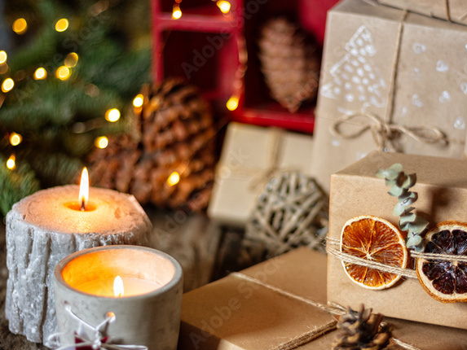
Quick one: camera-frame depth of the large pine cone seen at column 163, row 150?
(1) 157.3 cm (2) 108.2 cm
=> 2
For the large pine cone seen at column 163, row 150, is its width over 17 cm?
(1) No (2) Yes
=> 1
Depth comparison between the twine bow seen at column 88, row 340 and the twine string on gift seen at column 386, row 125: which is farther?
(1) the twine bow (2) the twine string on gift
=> 2
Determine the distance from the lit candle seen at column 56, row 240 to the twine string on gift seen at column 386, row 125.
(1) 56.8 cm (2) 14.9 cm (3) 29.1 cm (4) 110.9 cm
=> 3
